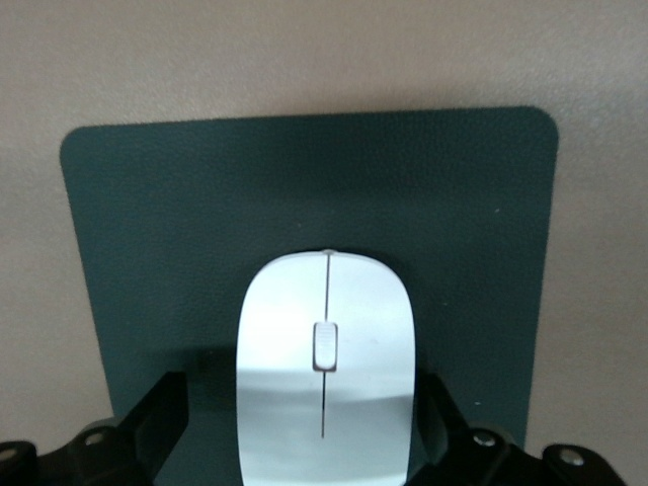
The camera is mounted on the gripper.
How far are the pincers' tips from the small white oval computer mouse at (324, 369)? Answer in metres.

Looks like 0.05 metres.

